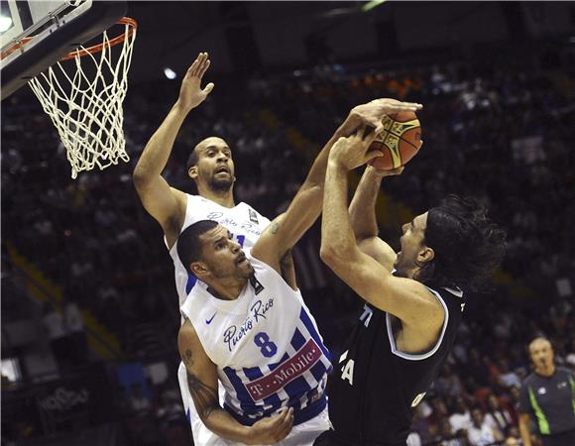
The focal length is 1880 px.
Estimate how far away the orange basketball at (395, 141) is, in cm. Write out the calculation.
Endpoints: (414, 112), (382, 170)
True size ≈ 23.8 cm
Size in pixels = √((414 − 382)² + (170 − 112)²) = 66 px
Depth = focal length × true size ÷ size in pixels = 1880 × 23.8 ÷ 66 = 677.9 cm
